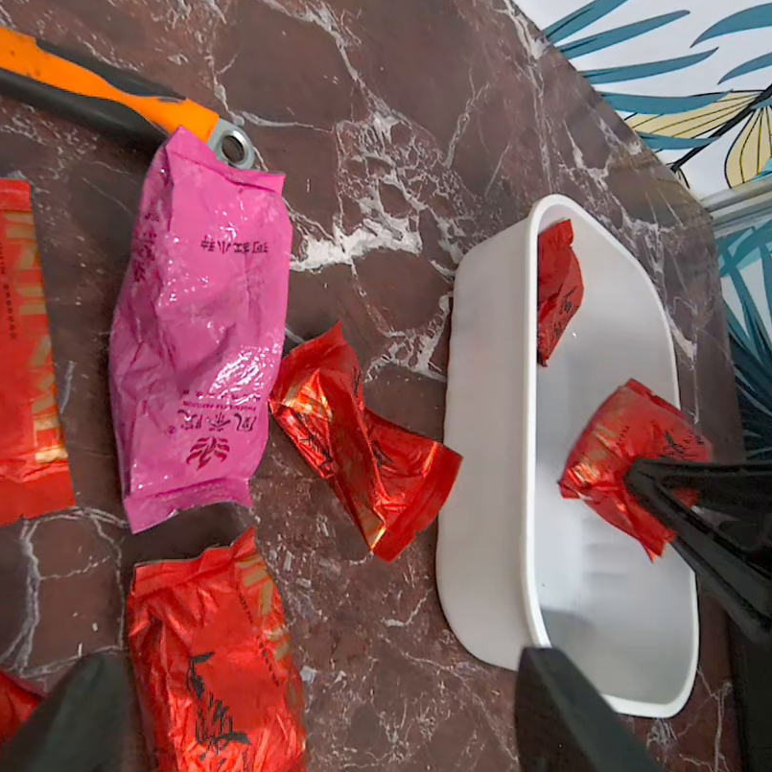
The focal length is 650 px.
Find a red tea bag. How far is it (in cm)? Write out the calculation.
Pixel: (208, 631)
Edge pixels: (143, 725), (301, 697)
Size in the image = √((301 − 143)² + (725 − 697)²) = 160 px
Actual size ≈ 5.5 cm
Distance from the camera = focal length × actual size ÷ size in the image = 650 × 5.5 ÷ 160 = 22.3 cm
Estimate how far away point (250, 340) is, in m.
0.23
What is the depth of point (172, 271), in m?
0.22
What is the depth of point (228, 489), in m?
0.25
